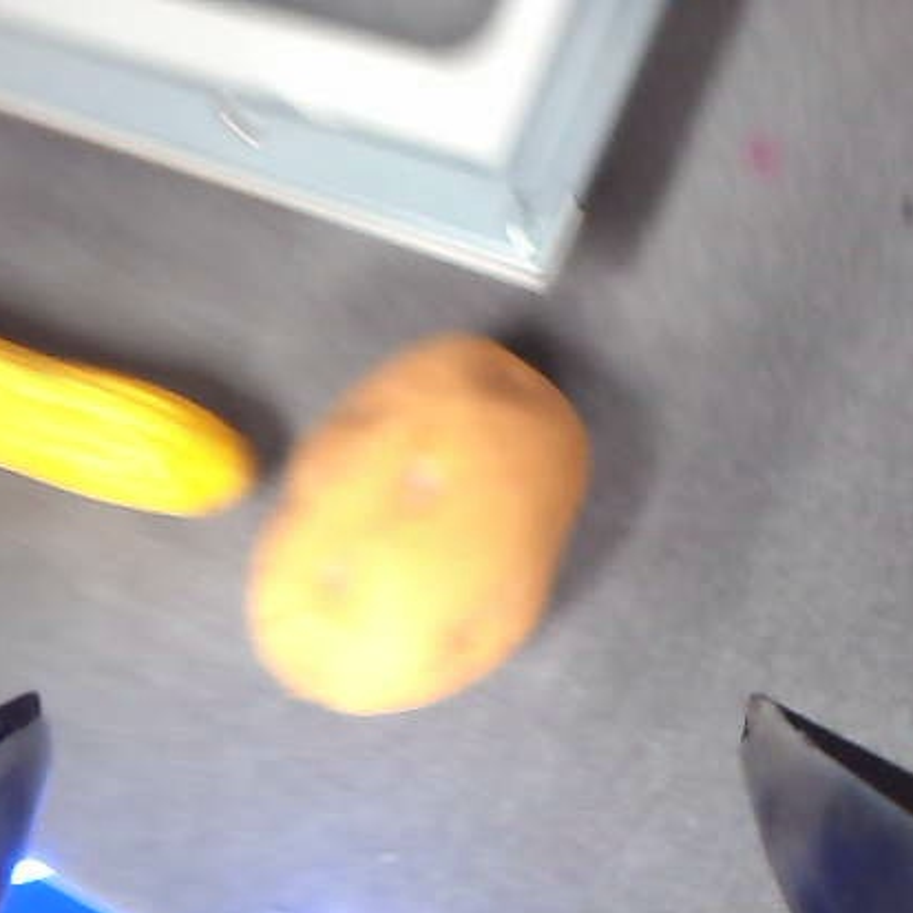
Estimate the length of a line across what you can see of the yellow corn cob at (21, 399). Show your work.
Real size ≈ 3.1 cm
Endpoints: (2, 464), (36, 352)
Size in pixels = sqrt((36 - 2)^2 + (464 - 352)^2) = 117 px
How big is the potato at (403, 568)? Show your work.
Real size ≈ 9.0 cm
Endpoints: (346, 710), (495, 343)
Size in pixels = sqrt((495 - 346)^2 + (710 - 343)^2) = 396 px
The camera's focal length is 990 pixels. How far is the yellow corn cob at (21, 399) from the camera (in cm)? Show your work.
Distance from the camera = focal length * real size / size in pixels = 990 * 3.1 / 117 = 26.2 cm
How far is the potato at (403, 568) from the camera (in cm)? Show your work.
Distance from the camera = focal length * real size / size in pixels = 990 * 9.0 / 396 = 22.5 cm
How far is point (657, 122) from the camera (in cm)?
25.5
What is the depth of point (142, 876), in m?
0.281
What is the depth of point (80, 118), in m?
0.276
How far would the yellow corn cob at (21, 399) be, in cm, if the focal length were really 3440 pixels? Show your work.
Distance from the camera = focal length * real size / size in pixels = 3440 * 3.1 / 117 = 91.1 cm
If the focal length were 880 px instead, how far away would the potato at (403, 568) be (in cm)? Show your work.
Distance from the camera = focal length * real size / size in pixels = 880 * 9.0 / 396 = 20.0 cm
